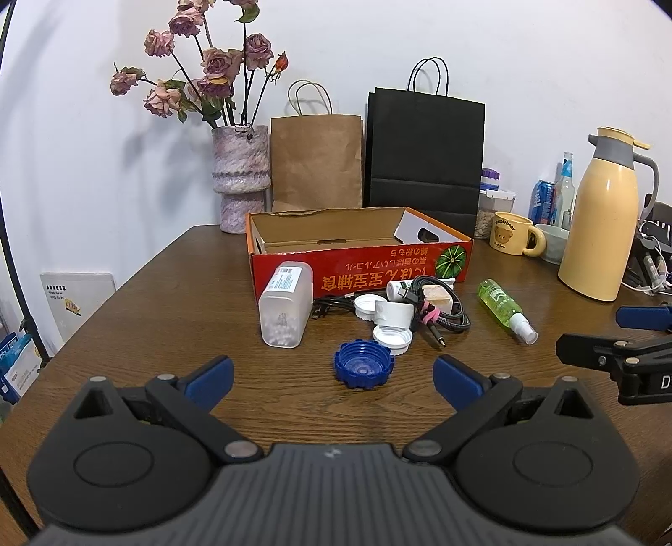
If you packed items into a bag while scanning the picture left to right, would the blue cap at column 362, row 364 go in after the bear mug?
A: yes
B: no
B: no
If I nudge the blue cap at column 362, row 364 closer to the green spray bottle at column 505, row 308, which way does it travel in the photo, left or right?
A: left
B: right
B: right
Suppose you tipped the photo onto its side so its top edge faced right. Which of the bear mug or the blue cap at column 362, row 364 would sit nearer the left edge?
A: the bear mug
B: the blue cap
B: the blue cap
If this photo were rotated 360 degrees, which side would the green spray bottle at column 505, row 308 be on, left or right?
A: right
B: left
A: right
